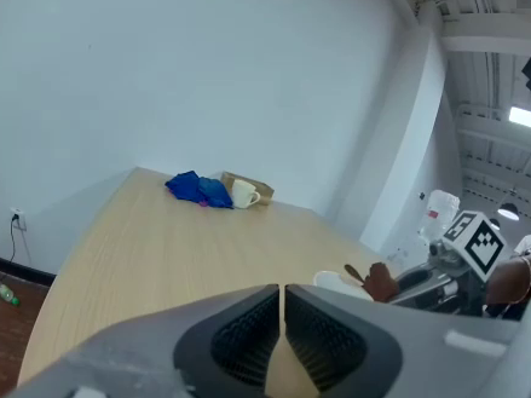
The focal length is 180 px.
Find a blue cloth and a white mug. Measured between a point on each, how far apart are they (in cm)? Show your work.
Blue cloth: at (185, 186), depth ≈ 54.9 cm
White mug: at (244, 195), depth ≈ 63.5 cm
Difference in the image plane ≈ 18.2 cm
Depth difference = 63.5 − 54.9 = 8.6 cm
Straight-line distance = √(difference in the image plane² + depth difference²) = √(18.2² + 8.6²) = 20.1 cm
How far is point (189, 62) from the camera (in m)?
0.59
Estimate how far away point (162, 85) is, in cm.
58.2
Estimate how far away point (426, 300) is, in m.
0.18
